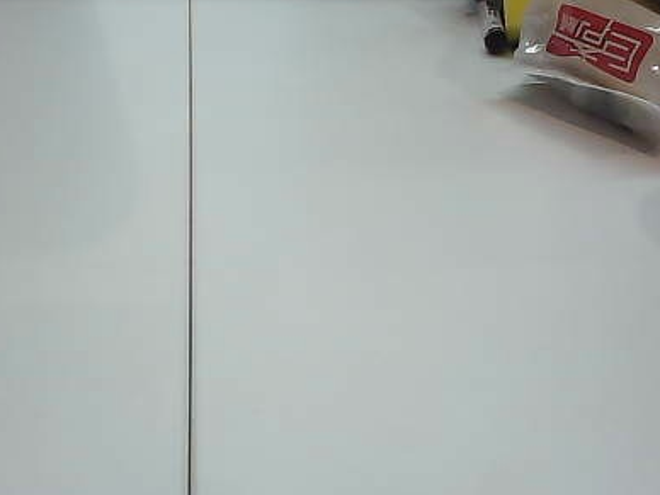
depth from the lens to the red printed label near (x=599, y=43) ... 451 mm
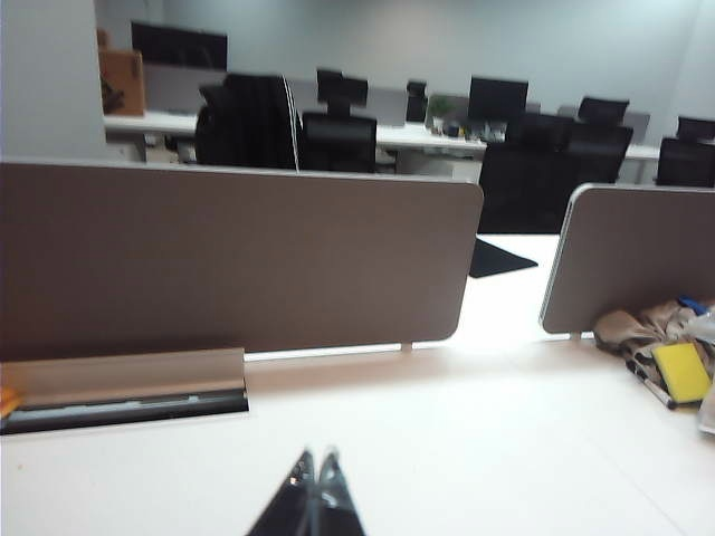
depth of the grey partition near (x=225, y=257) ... 809 mm
